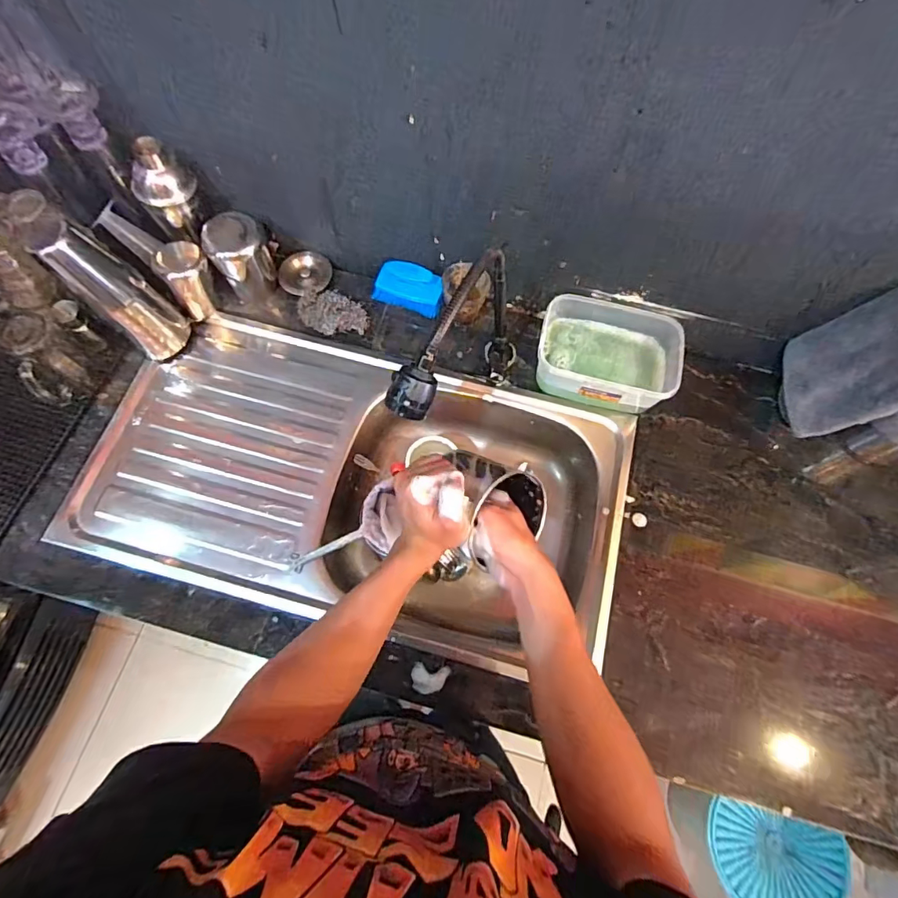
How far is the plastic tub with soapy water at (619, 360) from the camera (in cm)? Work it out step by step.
Endpoints: (538, 340), (683, 370)
True span ≈ 22.3 cm
Span in the image = √((683 - 538)² + (370 - 340)²) = 148 px
Focal length ≈ 480 px
Distance = focal length · true span / span in the image = 480 · 22.3 / 148 = 72.3 cm
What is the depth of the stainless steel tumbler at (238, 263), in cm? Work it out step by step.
Endpoints: (214, 216), (272, 294)
True span ≈ 15.3 cm
Span in the image = √((272 - 214)² + (294 - 216)²) = 97 px
Distance = focal length · true span / span in the image = 480 · 15.3 / 97 = 75.7 cm
